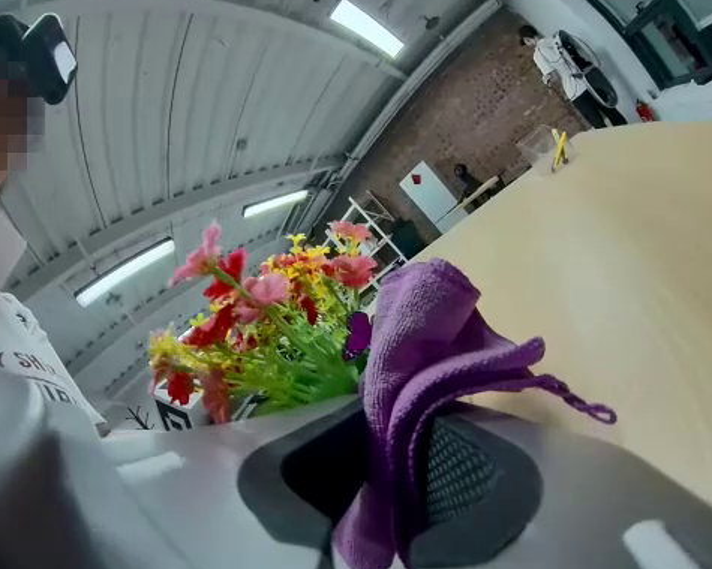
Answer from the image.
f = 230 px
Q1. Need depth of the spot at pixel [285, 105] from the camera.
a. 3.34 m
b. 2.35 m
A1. b.

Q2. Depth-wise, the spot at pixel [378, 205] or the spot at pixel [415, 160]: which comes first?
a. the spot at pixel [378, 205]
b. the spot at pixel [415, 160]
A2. b.

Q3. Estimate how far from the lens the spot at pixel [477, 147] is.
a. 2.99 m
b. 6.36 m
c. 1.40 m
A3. a.

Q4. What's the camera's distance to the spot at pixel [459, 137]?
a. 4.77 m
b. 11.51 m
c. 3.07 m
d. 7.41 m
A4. c.

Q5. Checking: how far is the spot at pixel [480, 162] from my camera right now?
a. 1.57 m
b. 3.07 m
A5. b.

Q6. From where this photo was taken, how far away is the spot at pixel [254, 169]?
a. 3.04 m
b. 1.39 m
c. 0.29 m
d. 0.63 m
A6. a.

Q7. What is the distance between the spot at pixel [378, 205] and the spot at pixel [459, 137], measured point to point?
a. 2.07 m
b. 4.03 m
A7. a.

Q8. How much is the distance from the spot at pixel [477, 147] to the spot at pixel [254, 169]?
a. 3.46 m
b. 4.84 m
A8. a.

